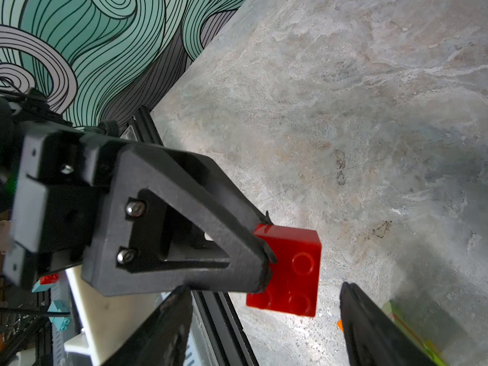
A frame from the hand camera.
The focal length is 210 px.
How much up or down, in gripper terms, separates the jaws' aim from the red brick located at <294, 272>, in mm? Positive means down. -7
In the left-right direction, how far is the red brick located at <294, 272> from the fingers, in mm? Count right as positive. 14
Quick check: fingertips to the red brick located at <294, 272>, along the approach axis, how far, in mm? 6
